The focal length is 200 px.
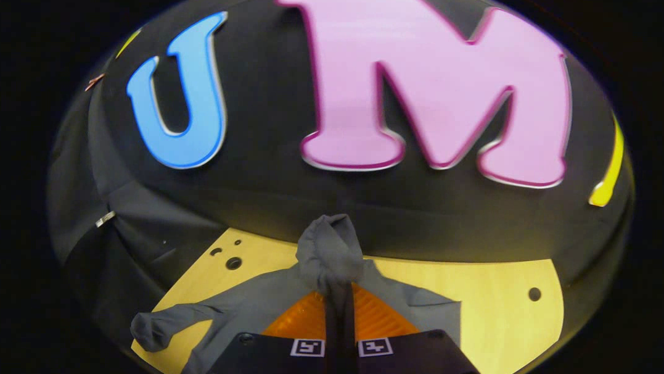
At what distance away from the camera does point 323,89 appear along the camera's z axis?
184 mm

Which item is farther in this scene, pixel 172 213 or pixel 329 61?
pixel 172 213

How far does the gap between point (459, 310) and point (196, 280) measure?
2.209ft

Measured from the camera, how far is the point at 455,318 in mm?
257

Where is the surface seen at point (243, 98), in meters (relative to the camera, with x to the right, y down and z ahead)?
(-0.110, -0.127, 0.207)

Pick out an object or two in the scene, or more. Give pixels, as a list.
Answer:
- pinched sleeve (331, 253)
- shirt (250, 297)

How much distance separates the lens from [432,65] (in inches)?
5.40

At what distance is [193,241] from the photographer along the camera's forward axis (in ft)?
1.968

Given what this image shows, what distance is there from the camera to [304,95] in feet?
0.636

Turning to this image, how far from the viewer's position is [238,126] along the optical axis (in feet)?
0.786

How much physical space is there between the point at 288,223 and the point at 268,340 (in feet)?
1.144

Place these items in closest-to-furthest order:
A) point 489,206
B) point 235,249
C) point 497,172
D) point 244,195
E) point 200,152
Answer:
point 497,172 < point 489,206 < point 200,152 < point 244,195 < point 235,249

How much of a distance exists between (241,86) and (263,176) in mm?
163

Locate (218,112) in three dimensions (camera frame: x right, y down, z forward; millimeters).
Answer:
(-155, -119, 222)

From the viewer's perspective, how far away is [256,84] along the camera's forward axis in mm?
191

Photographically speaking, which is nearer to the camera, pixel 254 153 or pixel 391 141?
pixel 391 141

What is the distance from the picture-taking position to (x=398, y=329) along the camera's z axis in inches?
2.98

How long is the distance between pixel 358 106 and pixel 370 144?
53mm
